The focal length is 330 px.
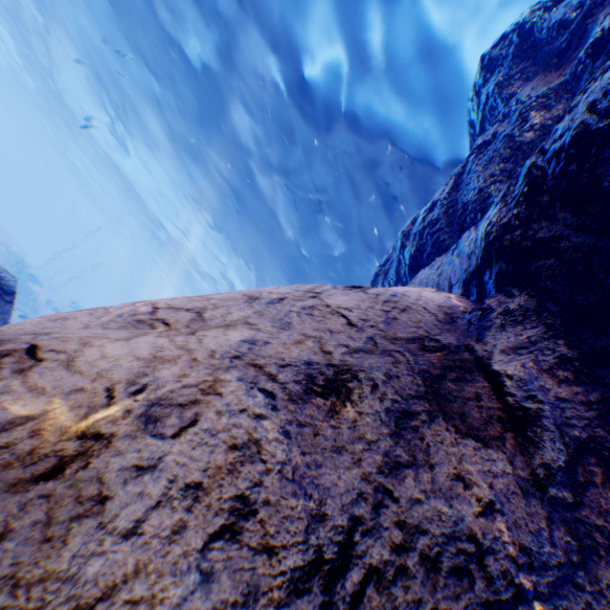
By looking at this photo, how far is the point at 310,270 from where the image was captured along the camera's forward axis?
1452 centimetres

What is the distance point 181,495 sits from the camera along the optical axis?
996 mm

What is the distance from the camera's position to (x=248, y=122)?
10960mm

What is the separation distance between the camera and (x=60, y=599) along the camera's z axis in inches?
28.8

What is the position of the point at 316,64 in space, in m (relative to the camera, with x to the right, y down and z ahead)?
(0.26, -5.50, 7.79)

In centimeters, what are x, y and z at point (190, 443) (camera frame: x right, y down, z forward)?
(-38, 46, 111)

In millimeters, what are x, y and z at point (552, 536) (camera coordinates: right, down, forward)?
(1200, 1121, 1611)

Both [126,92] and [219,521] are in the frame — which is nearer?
[219,521]

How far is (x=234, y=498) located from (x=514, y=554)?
1.36m

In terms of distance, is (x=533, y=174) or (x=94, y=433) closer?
(x=94, y=433)

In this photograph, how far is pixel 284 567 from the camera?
3.29 ft

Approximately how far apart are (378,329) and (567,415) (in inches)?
45.3

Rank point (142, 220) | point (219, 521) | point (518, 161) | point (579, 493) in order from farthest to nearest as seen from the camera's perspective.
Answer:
point (142, 220), point (518, 161), point (579, 493), point (219, 521)

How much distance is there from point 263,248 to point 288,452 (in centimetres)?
1574

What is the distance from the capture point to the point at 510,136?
3092 mm

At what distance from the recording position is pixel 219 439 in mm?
1171

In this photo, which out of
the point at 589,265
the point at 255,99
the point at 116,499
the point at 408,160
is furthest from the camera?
the point at 255,99

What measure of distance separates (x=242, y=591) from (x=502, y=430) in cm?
156

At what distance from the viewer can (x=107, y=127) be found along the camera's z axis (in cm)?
2159

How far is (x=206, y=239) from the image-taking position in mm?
21992

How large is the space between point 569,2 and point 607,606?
443 centimetres

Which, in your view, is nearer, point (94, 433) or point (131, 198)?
point (94, 433)

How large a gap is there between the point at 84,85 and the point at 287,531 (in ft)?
86.1
